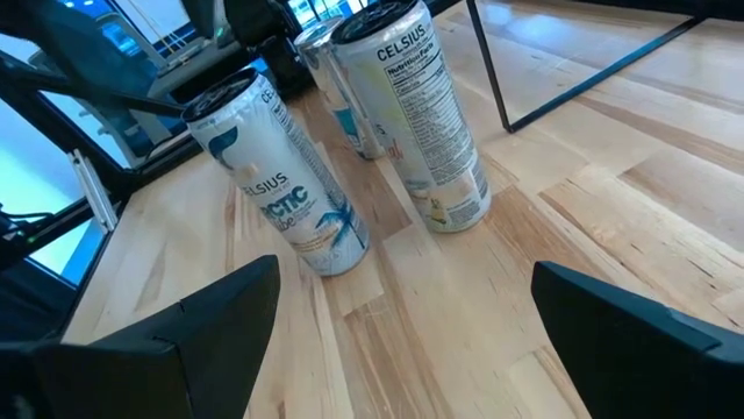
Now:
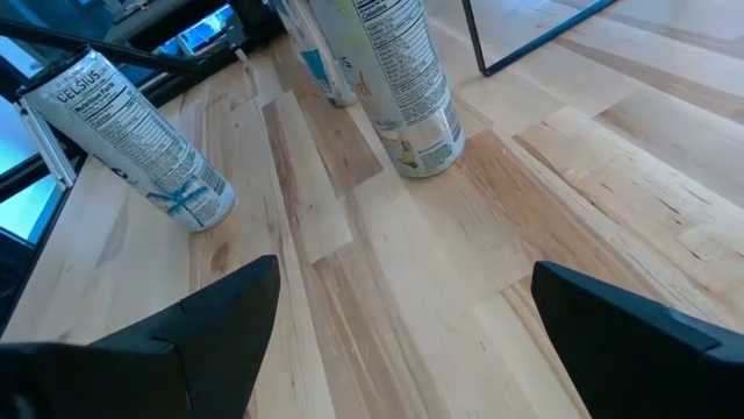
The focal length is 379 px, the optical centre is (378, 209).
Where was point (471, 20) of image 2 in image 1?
[495, 83]
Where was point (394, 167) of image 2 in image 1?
[423, 221]
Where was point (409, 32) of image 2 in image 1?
[440, 103]
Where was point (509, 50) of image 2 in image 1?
[532, 108]
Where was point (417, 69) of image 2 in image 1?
[447, 135]
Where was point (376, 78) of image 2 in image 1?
[408, 144]
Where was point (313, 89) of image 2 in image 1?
[342, 141]
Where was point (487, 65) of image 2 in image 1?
[511, 122]
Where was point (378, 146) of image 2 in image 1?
[407, 200]
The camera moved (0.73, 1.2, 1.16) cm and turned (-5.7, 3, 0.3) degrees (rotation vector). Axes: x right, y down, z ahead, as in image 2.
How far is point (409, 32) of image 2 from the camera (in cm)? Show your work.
Match in image 1: (440, 103)
Lens distortion: small
Without the rotation = (440, 103) rotated by (5.7, -3, -0.3) degrees = (421, 62)
Disparity in y = 62 - 32 = 30 px
Pixels from centre = 62 - 209 = -147 px
Depth = (focal length * move down - pixels from centre * move ahead) / disparity = (379 * 1.2 - (-147) * 1.16) / 30 = (454.8 - (-170.52)) / 30 = 625.32 / 30 = 20.8 cm
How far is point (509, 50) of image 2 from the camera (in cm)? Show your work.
Match in image 1: (532, 108)
Lens distortion: small
Without the rotation = (532, 108) rotated by (5.7, -3, -0.3) degrees = (513, 68)
Disparity in y = 68 - 50 = 18 px
Pixels from centre = 68 - 209 = -141 px
Depth = (focal length * move down - pixels from centre * move ahead) / disparity = (379 * 1.2 - (-141) * 1.16) / 18 = (454.8 - (-163.56)) / 18 = 618.36 / 18 = 34.4 cm
